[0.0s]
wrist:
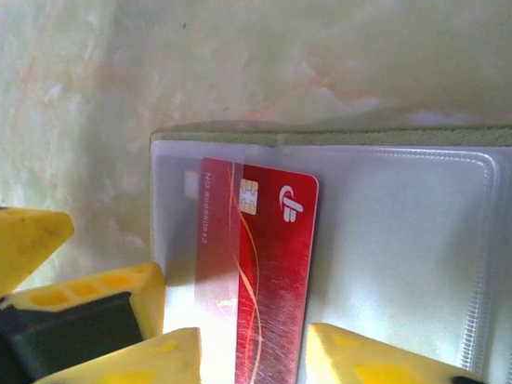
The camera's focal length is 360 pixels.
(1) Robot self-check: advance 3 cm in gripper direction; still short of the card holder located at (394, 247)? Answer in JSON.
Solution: {"result": false}
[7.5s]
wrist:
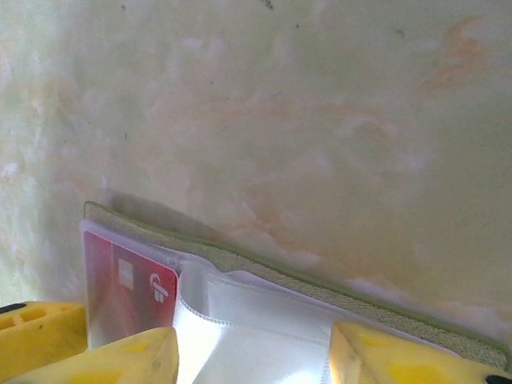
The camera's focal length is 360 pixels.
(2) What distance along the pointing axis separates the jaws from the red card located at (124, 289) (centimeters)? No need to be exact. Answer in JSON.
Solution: {"result_cm": 5}
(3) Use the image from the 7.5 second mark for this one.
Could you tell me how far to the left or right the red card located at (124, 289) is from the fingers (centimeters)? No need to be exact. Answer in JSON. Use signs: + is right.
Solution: {"right_cm": -5}
